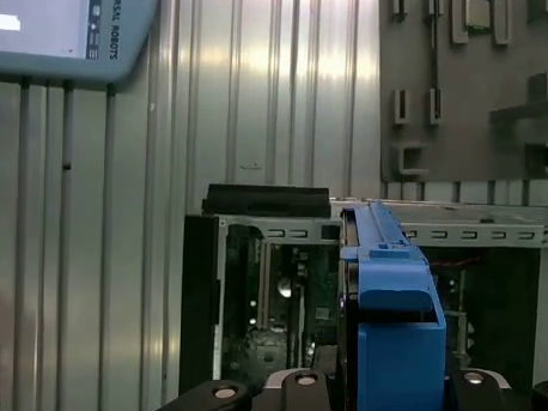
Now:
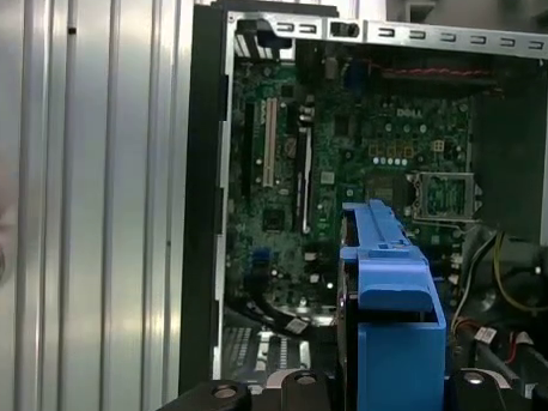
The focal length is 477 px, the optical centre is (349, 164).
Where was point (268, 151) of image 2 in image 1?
[262, 295]
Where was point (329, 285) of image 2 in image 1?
out of view
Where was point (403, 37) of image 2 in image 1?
hidden
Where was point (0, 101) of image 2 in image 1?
out of view
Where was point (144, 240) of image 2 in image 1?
[140, 374]
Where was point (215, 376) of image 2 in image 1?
out of view
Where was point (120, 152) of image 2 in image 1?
[115, 289]
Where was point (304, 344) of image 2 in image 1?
out of view
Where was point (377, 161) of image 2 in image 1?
hidden
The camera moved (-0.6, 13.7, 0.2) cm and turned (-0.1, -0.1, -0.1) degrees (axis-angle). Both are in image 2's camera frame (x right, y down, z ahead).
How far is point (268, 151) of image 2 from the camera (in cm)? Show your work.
In image 1: (262, 295)
Lens distortion: small
Without the rotation = (262, 295) rotated by (0.1, 0.1, 0.1) degrees = (263, 294)
Parallax in y = 294 - 151 = 143 px
Pixels from centre = 294 - 164 = 130 px
Depth = (focal length * move down - pixels from centre * move ahead) / parallax = (477 * 13.7 - 130 * 0.2) / 143 = (6534.9 - 26) / 143 = 6508.9 / 143 = 45.5 cm
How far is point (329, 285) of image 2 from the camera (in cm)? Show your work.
In image 1: out of view, so can't triangulate
Depth by eye ~ 47.4 cm
